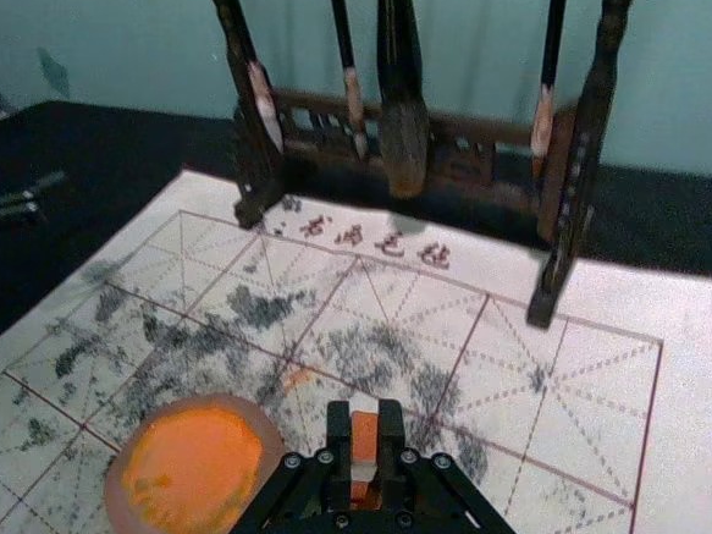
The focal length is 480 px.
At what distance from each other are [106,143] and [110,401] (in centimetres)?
39.1

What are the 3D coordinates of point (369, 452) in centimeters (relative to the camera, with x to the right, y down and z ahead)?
(0.4, 5.7, 14.9)

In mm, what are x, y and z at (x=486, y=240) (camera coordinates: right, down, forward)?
(96, -20, 356)

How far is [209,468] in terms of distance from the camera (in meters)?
0.256

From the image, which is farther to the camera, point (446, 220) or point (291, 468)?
point (446, 220)

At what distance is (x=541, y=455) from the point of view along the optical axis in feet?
0.815

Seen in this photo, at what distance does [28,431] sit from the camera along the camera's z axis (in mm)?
308

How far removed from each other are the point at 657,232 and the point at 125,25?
22.95 inches

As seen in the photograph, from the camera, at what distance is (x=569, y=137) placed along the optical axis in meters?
0.254

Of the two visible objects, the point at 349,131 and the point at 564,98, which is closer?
the point at 349,131

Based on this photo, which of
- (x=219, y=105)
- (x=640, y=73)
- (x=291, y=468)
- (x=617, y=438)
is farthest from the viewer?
(x=219, y=105)

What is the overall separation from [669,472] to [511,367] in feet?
0.287

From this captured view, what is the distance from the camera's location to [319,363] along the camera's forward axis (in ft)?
1.012

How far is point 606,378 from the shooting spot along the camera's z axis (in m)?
0.271

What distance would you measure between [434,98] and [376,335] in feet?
0.763

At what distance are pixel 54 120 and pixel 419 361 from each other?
25.67 inches

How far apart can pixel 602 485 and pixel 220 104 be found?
52.1cm

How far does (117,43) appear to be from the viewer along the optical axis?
574 mm

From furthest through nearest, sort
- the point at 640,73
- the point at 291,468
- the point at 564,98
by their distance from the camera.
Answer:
the point at 564,98 → the point at 640,73 → the point at 291,468

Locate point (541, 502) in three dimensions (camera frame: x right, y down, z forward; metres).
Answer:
(0.089, 0.113, 0.234)

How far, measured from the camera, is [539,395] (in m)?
0.271

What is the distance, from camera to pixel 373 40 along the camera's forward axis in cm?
41.2

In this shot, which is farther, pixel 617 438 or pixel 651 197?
pixel 651 197
